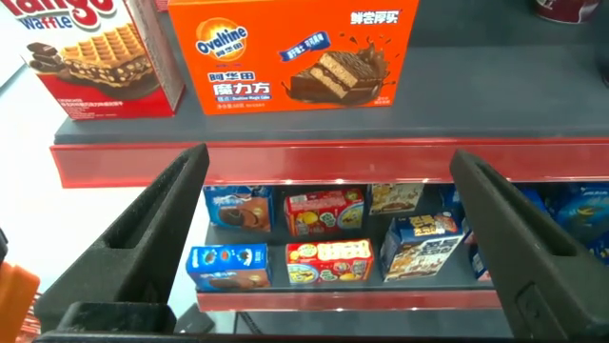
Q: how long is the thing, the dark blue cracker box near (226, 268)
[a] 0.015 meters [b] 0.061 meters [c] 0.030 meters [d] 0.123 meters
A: d
